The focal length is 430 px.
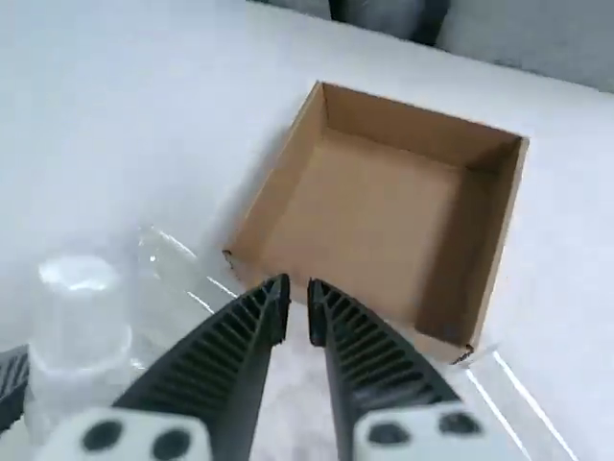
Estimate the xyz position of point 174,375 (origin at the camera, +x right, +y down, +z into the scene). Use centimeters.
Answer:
(-3.0, 3.0, 9.1)

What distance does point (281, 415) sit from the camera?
0.268 m

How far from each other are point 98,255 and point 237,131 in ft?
0.484

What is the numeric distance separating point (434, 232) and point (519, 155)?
0.250 ft

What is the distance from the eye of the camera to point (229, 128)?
37.0cm

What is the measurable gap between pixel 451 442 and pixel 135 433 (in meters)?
0.051

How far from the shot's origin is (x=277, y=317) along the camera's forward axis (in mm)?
127

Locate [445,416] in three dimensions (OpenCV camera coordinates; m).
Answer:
(0.023, 0.033, 0.077)

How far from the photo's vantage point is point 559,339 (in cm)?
28.3

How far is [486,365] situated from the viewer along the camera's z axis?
0.909 ft

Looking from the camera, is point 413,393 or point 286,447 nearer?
point 413,393

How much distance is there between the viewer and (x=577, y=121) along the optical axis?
362 millimetres

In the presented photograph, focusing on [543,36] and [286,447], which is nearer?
[286,447]

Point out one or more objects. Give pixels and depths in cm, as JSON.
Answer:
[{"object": "box", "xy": [279, 183], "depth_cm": 30.8}]

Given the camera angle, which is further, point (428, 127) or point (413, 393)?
point (428, 127)

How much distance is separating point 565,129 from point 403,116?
149 mm

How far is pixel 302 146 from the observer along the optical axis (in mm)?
327

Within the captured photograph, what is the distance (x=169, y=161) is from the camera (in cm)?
35.5
